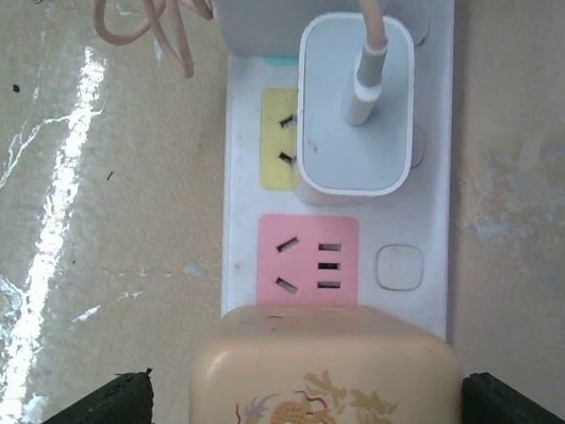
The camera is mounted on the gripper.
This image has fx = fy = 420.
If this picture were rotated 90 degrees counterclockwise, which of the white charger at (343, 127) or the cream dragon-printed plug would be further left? the white charger
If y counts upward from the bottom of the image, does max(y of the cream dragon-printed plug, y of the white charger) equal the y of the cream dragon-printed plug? no
